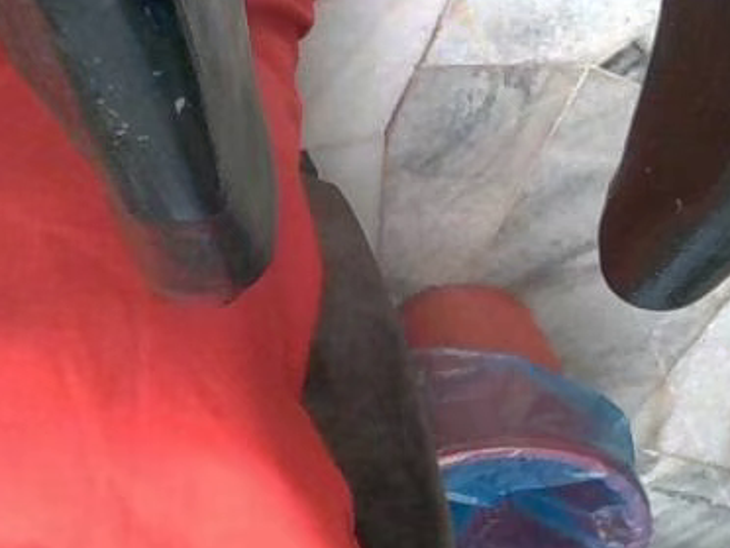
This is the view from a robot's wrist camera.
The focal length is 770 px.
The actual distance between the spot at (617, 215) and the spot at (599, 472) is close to 550 millimetres.
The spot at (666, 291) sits 94 millimetres from the camera.
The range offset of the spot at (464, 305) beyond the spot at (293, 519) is 531 millimetres.
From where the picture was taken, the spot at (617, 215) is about 100 millimetres away.
